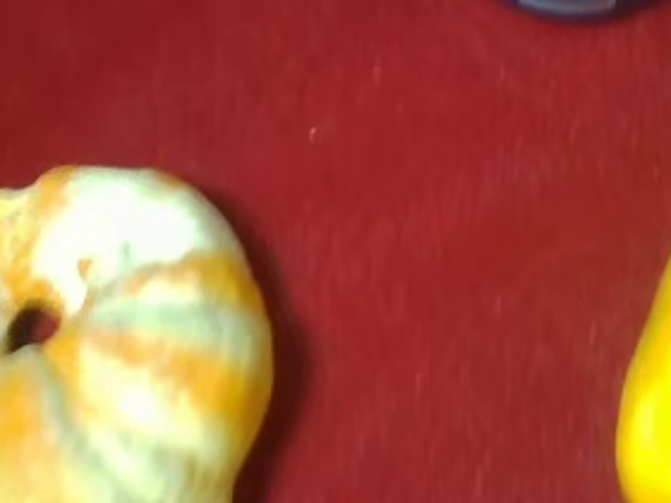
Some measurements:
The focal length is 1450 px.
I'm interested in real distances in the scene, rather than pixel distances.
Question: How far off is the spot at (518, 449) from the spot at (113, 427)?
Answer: 0.095 metres

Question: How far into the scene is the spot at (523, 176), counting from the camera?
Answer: 0.353 metres

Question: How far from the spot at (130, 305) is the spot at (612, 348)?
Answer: 0.112 metres

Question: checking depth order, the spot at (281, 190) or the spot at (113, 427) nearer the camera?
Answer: the spot at (113, 427)

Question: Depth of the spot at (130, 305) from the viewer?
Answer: 0.312 metres

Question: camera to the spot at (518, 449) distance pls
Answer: 0.337 metres

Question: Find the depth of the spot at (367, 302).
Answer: 0.347 metres

